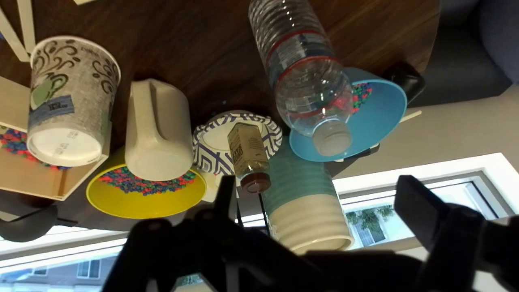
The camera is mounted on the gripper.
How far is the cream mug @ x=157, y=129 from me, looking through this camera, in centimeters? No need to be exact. 34 cm
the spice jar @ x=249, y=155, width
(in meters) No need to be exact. 0.05 m
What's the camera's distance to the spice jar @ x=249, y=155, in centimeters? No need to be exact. 41 cm
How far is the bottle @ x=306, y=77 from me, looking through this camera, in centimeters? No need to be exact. 25 cm
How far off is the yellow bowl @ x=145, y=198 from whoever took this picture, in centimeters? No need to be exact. 53 cm
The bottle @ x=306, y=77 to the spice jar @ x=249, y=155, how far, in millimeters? 189 mm
